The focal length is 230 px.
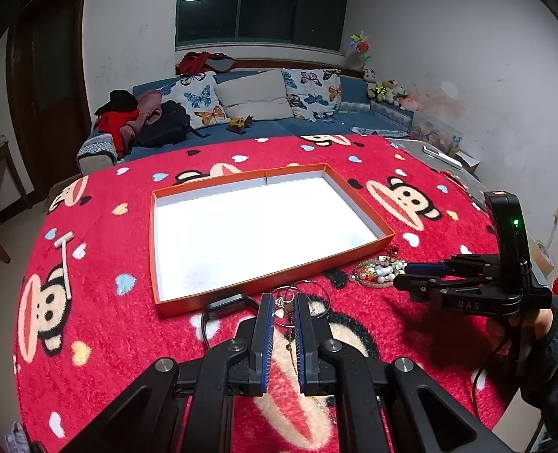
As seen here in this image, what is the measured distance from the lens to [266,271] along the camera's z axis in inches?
10.45

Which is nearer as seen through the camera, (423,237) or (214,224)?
(214,224)

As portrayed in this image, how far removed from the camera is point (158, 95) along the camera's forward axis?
49.74 inches

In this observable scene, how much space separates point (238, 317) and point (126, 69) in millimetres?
2063

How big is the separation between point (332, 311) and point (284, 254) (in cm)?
9.2

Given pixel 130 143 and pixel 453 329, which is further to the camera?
pixel 130 143

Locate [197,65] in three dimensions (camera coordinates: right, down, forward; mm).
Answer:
(-660, -1294, 1457)

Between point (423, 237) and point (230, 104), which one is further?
point (230, 104)

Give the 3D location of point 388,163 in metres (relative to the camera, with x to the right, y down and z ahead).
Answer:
(0.268, -0.158, 0.517)

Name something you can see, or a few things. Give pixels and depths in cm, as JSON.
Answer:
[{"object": "red blanket", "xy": [141, 248], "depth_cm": 27.4}, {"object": "blue sofa", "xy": [323, 123], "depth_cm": 171.8}]

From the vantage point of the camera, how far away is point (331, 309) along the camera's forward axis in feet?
0.771

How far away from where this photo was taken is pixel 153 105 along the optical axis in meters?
1.227

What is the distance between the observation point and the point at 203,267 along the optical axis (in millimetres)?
262

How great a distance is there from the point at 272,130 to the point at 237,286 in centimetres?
145.4

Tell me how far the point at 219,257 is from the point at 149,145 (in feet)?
4.212

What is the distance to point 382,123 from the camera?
1879mm

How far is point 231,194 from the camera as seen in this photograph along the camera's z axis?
1.197ft

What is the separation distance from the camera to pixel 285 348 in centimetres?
20.1
